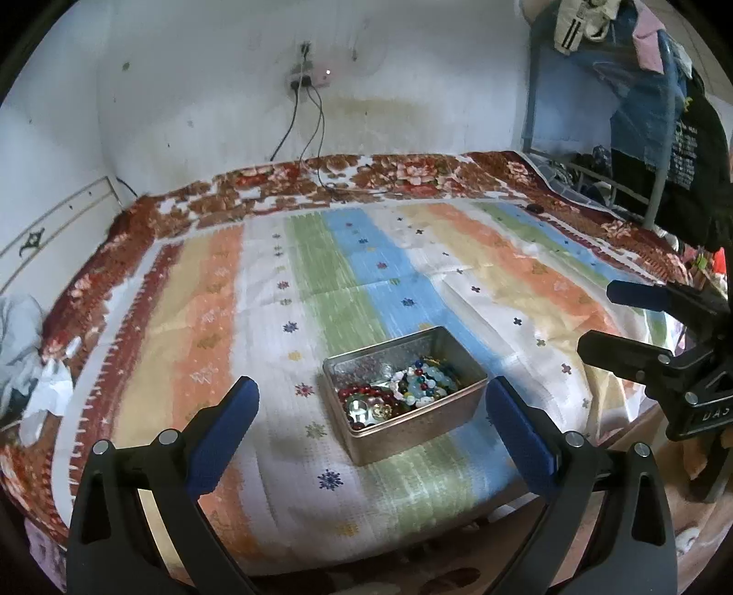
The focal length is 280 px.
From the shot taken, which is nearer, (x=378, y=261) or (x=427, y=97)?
(x=378, y=261)

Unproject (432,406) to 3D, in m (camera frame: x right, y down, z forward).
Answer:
(0.052, 0.089, 0.226)

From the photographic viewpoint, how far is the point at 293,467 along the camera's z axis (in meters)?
0.230

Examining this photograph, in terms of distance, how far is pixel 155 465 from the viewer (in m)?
0.051

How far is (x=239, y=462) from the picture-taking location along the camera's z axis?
0.739 feet

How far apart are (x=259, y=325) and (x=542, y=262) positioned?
1.980 feet

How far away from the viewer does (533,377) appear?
31.7 cm

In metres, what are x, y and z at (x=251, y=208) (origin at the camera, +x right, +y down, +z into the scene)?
(-0.387, -0.300, 0.814)

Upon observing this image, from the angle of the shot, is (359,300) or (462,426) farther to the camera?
(359,300)

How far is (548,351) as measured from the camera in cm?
35.0

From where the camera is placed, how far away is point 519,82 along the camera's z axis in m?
1.030

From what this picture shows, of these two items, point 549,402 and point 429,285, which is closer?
point 549,402

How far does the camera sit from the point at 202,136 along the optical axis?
86.9 cm

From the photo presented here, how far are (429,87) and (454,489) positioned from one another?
1.415m

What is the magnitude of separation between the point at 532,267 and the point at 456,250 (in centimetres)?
17.9

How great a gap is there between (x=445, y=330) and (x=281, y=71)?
117.2 centimetres

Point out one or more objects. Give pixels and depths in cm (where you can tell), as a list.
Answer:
- clothes rack (664,137)
- red bead bracelet (362,392)
- open metal tin (415,428): 23.2 cm
- multicoloured bead bracelet (424,382)

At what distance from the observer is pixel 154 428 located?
238mm
